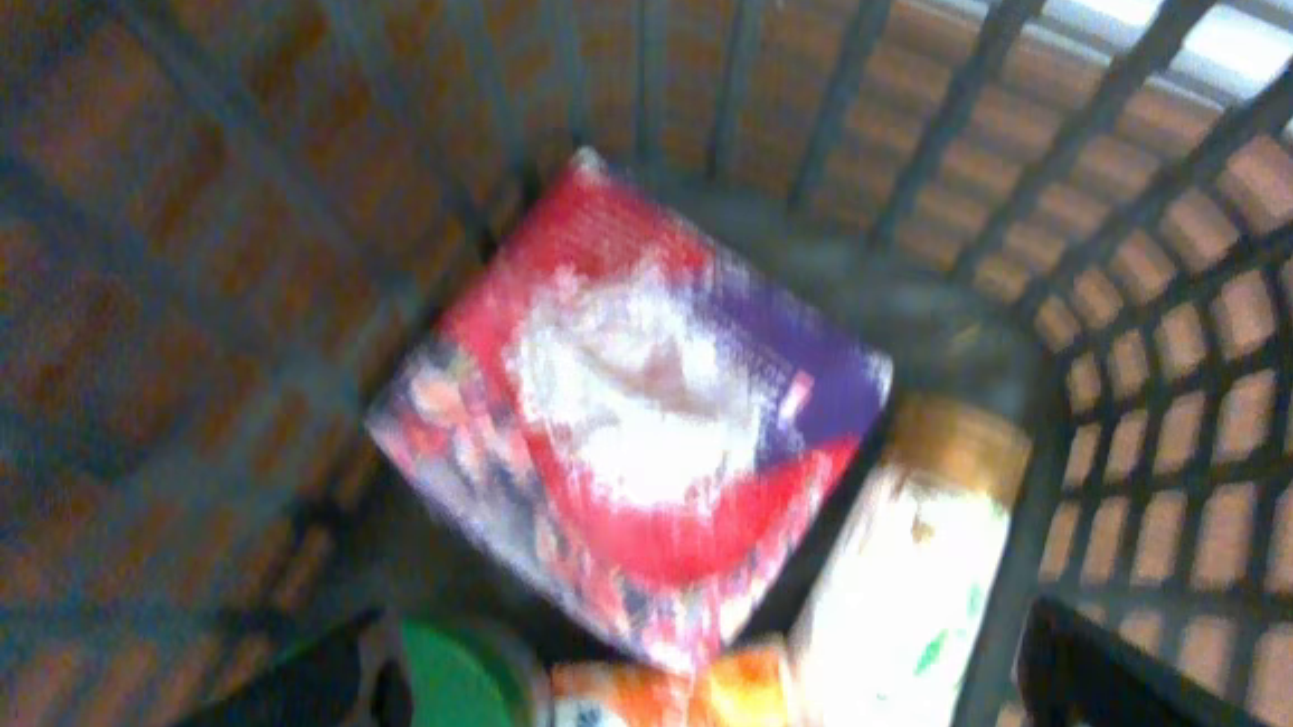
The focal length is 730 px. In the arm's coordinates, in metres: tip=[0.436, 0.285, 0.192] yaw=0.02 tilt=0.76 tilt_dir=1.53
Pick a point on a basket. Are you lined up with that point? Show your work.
Basket: pixel (1106, 215)
Going straight down, the gripper lands at: (689, 629)
Gap right in the picture ≈ 0.133 m
Gap up in the picture ≈ 0.129 m
Picture right, in the arm's axes = (cos(yaw), sin(yaw)) = (cos(0.02), sin(0.02)) = (1.000, 0.020)
Picture up, in the arm's axes = (-sin(yaw), cos(yaw)) = (-0.020, 1.000)
Move = gap right * picture right + gap up * picture up = 0.133 * (1.000, 0.020) + 0.129 * (-0.020, 1.000) = (0.130, 0.132) m
Goal = tip + move = (0.436, 0.285) + (0.130, 0.132) = (0.566, 0.417) m
Length of the move = sqrt(0.130^2 + 0.132^2) = 0.185 m
Lined up (within 0.02 m)? 0.185 >= 0.02, so no
